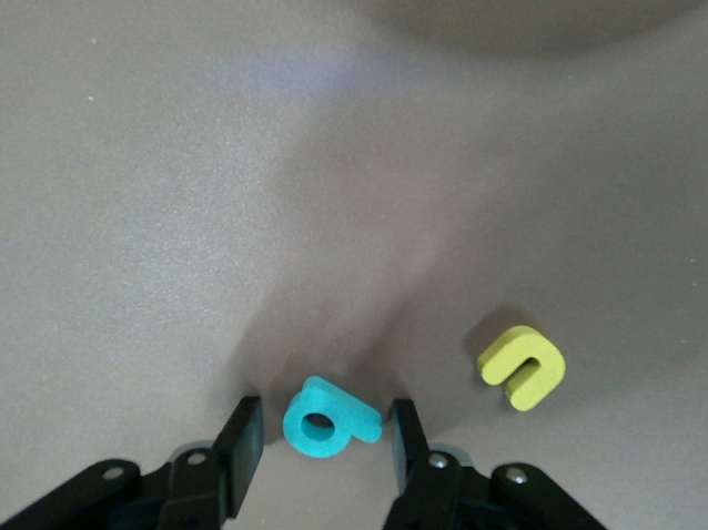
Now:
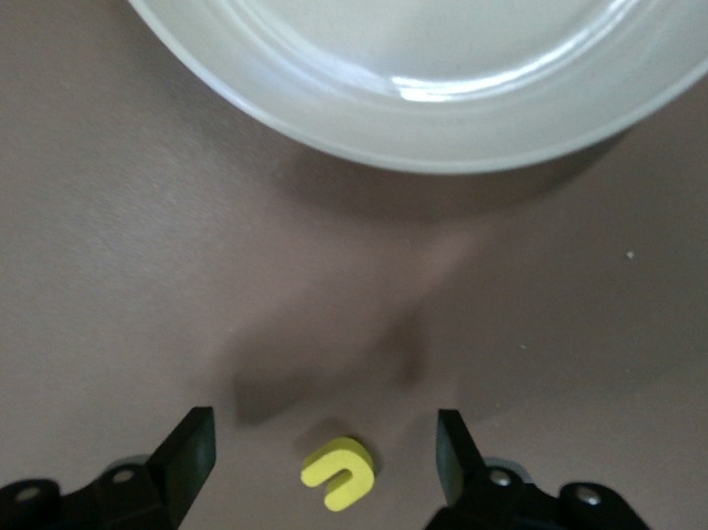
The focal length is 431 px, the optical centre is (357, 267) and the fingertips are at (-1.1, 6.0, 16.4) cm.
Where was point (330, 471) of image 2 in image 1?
[513, 362]
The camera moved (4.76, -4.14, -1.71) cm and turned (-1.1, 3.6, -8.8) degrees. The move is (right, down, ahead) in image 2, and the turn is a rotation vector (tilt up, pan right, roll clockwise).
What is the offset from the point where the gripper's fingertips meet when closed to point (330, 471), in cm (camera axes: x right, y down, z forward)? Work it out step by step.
In image 1: (513, 362)
Lens distortion: small
With the camera's turn undone = (513, 362) rotated by (1.1, -3.6, 8.8) degrees = (467, 372)
Shift in x = 467 - 330 = 137 px
Pixels from centre = 467 - 357 = 110 px
Depth = (focal length * move right - pixels from centre * move ahead) / shift = (431 * 4.76 - 110 * (-1.71)) / 137 = (2051.56 - (-188.1)) / 137 = 2239.66 / 137 = 16.3 cm
Right of the camera = (x - centre x) * depth / focal length = (330 - 357) * 16.3 / 431 = -1.0 cm
Down from the camera = (y - centre y) * depth / focal length = (471 - 267) * 16.3 / 431 = 7.7 cm
From the fingertips = (right, down, depth) - fingertips = (-1.0, 7.7, 16.3) - (-1.1, 6.0, 16.4) = (0.1, 1.7, -0.1) cm
Between the fingers? no
